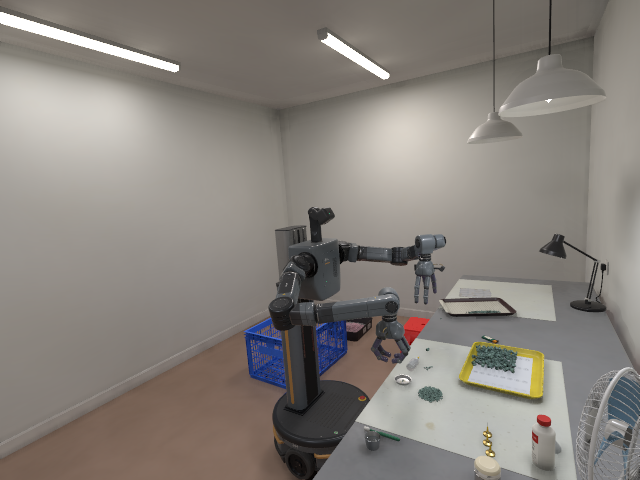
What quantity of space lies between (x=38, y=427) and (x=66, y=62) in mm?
2550

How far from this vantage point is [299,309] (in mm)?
1338

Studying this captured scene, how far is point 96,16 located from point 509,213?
3.52 metres

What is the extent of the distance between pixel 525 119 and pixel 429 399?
2.91 m

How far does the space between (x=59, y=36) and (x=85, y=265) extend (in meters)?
1.52

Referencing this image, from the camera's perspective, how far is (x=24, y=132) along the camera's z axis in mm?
2289

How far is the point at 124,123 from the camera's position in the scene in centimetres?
284.2

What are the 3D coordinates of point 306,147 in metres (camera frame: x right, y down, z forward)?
(-0.171, -1.171, 4.401)

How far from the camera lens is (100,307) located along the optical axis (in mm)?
2704

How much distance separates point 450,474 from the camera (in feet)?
3.12

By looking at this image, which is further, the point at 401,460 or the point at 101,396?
the point at 101,396

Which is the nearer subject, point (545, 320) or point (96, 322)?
point (545, 320)

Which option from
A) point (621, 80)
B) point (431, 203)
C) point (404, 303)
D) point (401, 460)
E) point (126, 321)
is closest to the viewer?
point (401, 460)

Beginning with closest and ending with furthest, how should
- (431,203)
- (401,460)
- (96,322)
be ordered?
(401,460)
(96,322)
(431,203)

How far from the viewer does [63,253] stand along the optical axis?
8.160 ft

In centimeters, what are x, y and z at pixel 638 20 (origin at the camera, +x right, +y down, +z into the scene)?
(143.5, -98.9, 156.6)

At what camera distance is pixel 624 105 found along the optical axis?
1795 mm

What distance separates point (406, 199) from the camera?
383.7cm

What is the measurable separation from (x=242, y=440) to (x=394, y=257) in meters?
1.50

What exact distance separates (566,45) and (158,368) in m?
4.49

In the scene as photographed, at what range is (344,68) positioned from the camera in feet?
10.32

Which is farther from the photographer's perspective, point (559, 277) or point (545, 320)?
point (559, 277)

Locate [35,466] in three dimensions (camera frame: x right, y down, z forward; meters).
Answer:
(-1.730, 1.377, 2.113)
